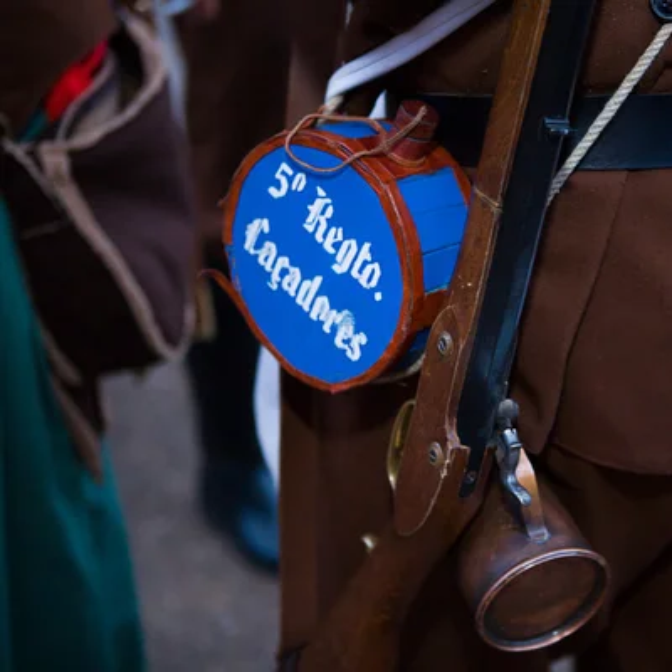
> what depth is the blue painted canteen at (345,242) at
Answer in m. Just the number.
0.941
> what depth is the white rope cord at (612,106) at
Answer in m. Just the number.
0.918
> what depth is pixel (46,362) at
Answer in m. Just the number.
1.354
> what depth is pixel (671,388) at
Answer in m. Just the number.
0.973
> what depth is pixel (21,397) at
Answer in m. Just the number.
1.268
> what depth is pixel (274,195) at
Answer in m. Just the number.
0.973
